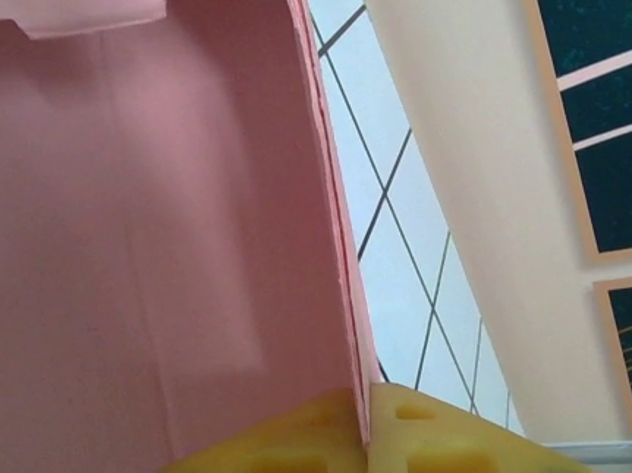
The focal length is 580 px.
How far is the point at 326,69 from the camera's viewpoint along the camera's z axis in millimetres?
326

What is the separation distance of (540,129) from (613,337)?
23.2 cm

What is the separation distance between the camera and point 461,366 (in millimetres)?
452

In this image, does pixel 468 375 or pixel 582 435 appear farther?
pixel 582 435

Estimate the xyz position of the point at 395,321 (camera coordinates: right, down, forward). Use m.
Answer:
(0.048, 0.051, 0.351)

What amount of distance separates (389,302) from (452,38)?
21.7cm

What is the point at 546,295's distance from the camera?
540 mm

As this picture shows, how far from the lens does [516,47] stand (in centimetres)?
42.1

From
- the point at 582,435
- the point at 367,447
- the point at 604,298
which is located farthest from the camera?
the point at 582,435

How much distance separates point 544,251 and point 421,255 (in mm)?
162

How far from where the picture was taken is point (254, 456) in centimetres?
7.2

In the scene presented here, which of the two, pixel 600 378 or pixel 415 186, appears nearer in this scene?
pixel 415 186

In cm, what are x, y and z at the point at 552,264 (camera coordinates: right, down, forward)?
(21.6, 2.5, 51.8)

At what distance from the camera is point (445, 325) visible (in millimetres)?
436

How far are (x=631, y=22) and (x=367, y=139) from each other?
0.699ft

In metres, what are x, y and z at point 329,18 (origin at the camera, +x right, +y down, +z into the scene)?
(0.008, -0.132, 0.342)

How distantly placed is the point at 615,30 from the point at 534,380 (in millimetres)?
362

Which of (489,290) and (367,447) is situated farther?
(489,290)

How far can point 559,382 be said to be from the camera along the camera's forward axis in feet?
1.958

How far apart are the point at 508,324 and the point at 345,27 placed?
0.343m

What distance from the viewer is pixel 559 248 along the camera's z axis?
0.507 meters

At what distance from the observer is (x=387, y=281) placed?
0.353 metres

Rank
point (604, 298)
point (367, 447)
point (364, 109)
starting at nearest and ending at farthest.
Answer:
1. point (367, 447)
2. point (364, 109)
3. point (604, 298)
